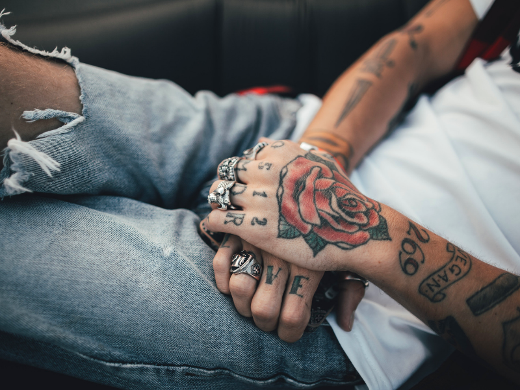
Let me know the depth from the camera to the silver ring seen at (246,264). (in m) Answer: The camera is 0.251 m from the silver ring seen at (246,264).
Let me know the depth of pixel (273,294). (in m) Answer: The camera is 0.245 m from pixel (273,294).
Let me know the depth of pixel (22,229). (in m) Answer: The camera is 0.243 m from pixel (22,229).
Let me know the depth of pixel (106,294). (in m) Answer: The camera is 0.236 m from pixel (106,294).
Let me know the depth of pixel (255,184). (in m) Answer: The camera is 0.267 m from pixel (255,184).
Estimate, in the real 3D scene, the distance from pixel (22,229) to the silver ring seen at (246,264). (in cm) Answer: Best guess: 17.1 cm.
